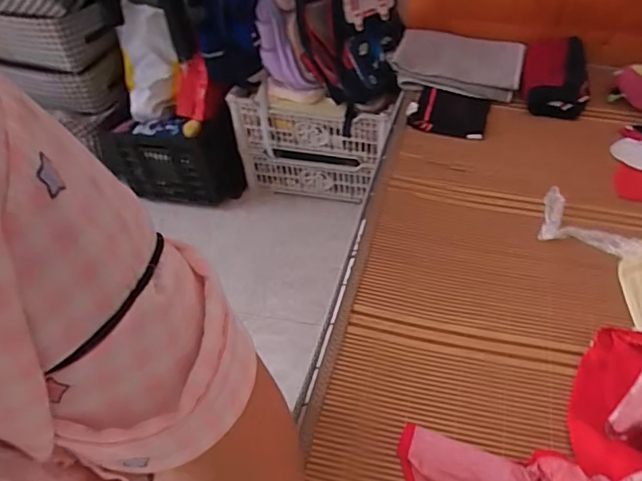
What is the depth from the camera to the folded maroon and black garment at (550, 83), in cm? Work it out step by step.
Edges: (554, 38), (554, 118)
True size across the view ≈ 21.2 cm
Size in pixels = 118 − 38 = 80 px
Focal length ≈ 520 px
Depth = focal length × true size ÷ size in pixels = 520 × 21.2 ÷ 80 = 137.8 cm
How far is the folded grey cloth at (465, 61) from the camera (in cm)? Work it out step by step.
Edges: (392, 55), (521, 74)
True size across the view ≈ 36.1 cm
Size in pixels = √((521 − 392)² + (74 − 55)²) = 130 px
Depth = focal length × true size ÷ size in pixels = 520 × 36.1 ÷ 130 = 144.4 cm
